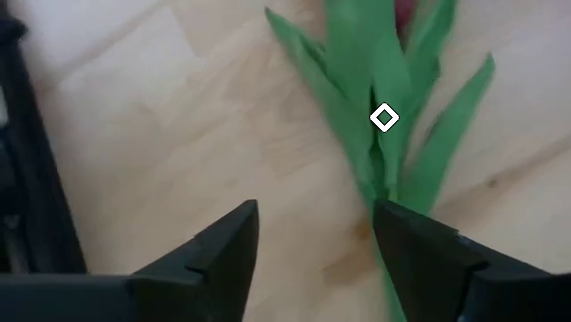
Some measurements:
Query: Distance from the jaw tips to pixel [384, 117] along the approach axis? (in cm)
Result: Approx. 2.7cm
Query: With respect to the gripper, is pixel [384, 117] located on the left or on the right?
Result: Right
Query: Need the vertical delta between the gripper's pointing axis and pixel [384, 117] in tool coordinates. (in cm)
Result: 3.2cm up
